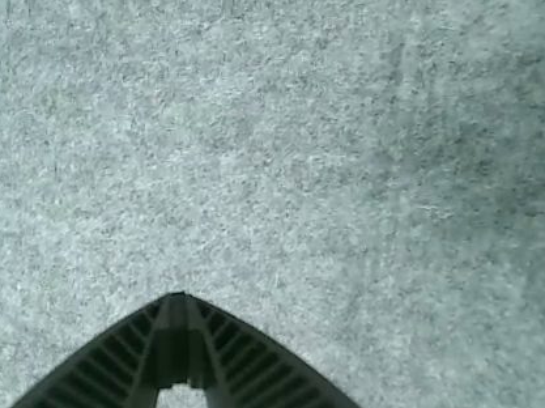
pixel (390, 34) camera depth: 22cm
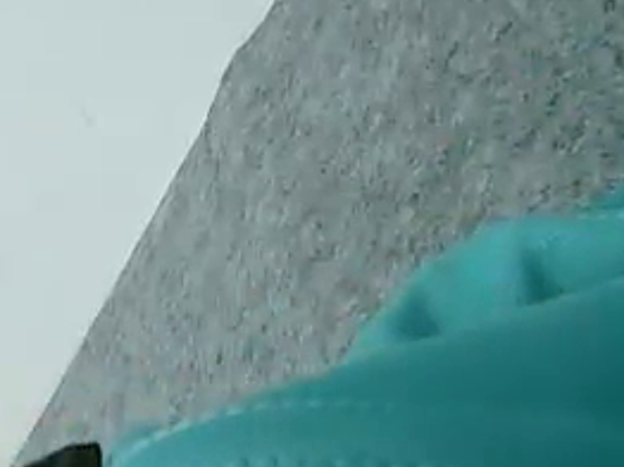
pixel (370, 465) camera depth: 11cm
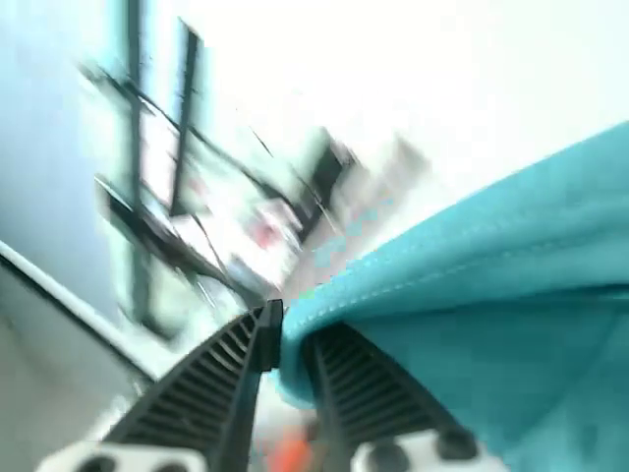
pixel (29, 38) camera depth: 105cm
